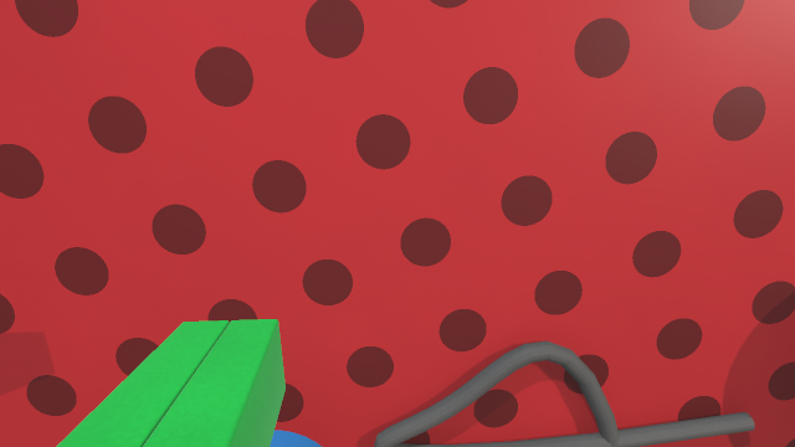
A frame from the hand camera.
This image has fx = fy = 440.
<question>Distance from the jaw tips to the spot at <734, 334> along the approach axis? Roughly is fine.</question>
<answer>Along the gripper's pointing direction, the spot at <734, 334> lies ahead of the fingertips by 7 centimeters.</answer>
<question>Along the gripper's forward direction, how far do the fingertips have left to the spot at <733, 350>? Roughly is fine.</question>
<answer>In the pointing direction, the distance still to close between the jaws and the spot at <733, 350> is 7 centimeters.</answer>
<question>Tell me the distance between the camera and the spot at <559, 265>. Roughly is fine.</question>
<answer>The scene depth at the spot at <559, 265> is 16 centimeters.</answer>
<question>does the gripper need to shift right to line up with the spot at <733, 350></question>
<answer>yep</answer>
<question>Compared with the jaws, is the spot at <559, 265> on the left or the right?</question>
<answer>In the photo, the spot at <559, 265> is found to the right of the gripper.</answer>
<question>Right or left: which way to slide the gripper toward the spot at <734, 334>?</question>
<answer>For alignment with the spot at <734, 334>, the direction of travel is right.</answer>
